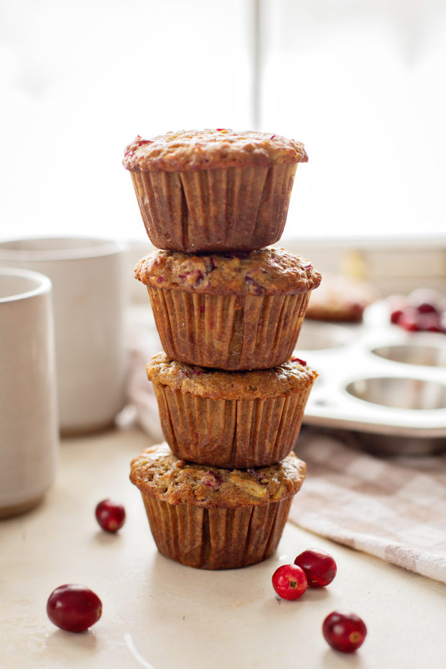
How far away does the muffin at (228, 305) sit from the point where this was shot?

44.4 cm

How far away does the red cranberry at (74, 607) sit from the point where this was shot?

42.0 cm

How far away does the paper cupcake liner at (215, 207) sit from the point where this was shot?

43.3 cm

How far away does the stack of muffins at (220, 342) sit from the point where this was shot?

45.1 cm

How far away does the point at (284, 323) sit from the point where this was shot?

45.6 cm

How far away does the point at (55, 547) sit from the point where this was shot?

48.9 cm

